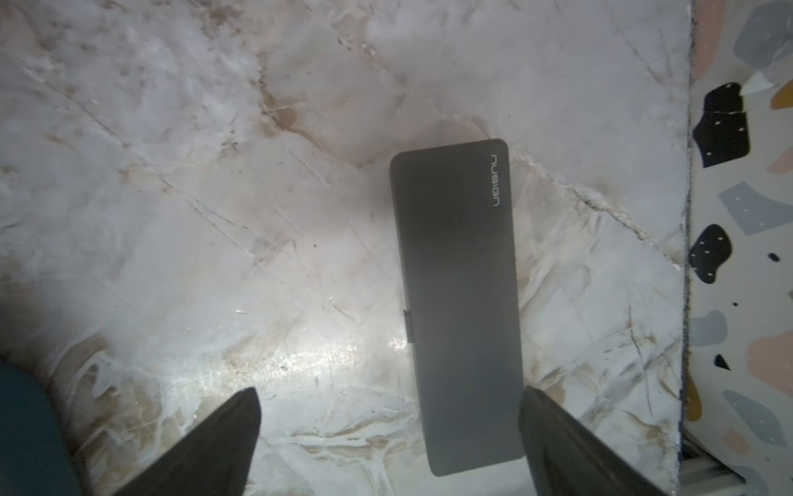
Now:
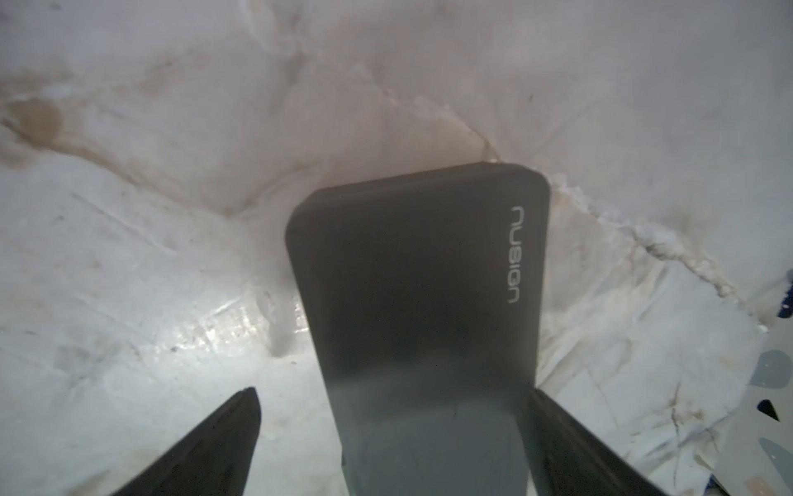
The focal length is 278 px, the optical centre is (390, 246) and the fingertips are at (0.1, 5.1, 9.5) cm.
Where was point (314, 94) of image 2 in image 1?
[407, 111]
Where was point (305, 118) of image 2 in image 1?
[402, 121]
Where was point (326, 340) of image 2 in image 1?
[403, 221]
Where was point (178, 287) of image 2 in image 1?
[327, 205]
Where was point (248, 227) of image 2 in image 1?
[367, 174]
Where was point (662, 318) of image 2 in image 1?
[605, 252]
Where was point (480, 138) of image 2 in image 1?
[485, 134]
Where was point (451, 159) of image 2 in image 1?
[468, 140]
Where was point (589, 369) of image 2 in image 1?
[564, 288]
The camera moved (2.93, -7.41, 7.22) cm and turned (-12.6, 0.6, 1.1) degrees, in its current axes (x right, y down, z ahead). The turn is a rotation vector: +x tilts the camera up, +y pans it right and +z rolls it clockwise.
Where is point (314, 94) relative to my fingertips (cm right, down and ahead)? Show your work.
Match in image 1: (407, 111)
Lens distortion: small
Without the rotation = (407, 111) rotated by (12.6, -0.6, -1.1) degrees = (403, 25)
Parallax in x = 403 - 314 = 89 px
Pixels from centre = 403 - 390 = 13 px
Depth = (focal length * move right - pixels from centre * move ahead) / parallax = (278 * 2.93 - 13 * 7.22) / 89 = (814.54 - 93.86) / 89 = 720.68 / 89 = 8.1 cm
Right of the camera ≈ -2.2 cm
Down from the camera ≈ -4.1 cm
From the fingertips = (right, down, depth) - fingertips = (-2.2, -4.1, 8.1) - (0.1, 5.1, 9.5) = (-2.3, -9.2, -1.4) cm
Between the fingers? no
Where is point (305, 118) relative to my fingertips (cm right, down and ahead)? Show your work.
Match in image 1: (402, 121)
Lens distortion: small
Without the rotation = (402, 121) rotated by (12.6, -0.6, -1.1) degrees = (397, 38)
Parallax in x = 397 - 305 = 92 px
Pixels from centre = 397 - 390 = 7 px
Depth = (focal length * move right - pixels from centre * move ahead) / parallax = (278 * 2.93 - 7 * 7.22) / 92 = (814.54 - 50.54) / 92 = 764 / 92 = 8.3 cm
Right of the camera ≈ -2.5 cm
Down from the camera ≈ -3.5 cm
From the fingertips = (right, down, depth) - fingertips = (-2.5, -3.5, 8.3) - (0.1, 5.1, 9.5) = (-2.6, -8.6, -1.2) cm
Between the fingers? no
